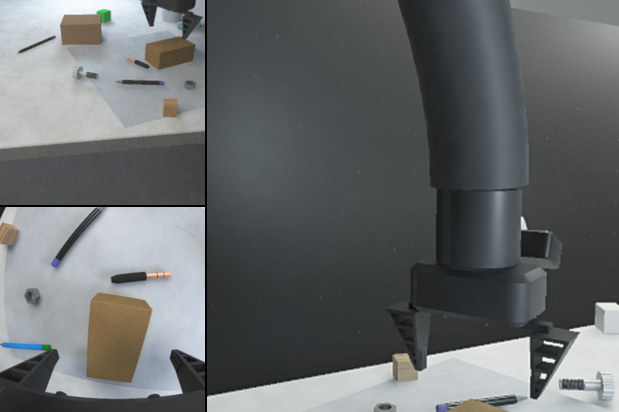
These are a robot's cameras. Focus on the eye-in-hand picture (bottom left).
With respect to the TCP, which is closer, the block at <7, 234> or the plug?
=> plug
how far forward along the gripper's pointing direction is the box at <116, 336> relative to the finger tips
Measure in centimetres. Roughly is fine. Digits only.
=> 3
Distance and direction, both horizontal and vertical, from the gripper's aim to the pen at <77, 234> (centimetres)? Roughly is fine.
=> 4 left, then 10 up
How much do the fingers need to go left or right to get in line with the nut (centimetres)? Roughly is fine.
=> 12 left
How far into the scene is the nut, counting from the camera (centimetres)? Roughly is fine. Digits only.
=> 14
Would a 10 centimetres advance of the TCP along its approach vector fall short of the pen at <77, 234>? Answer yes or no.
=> No
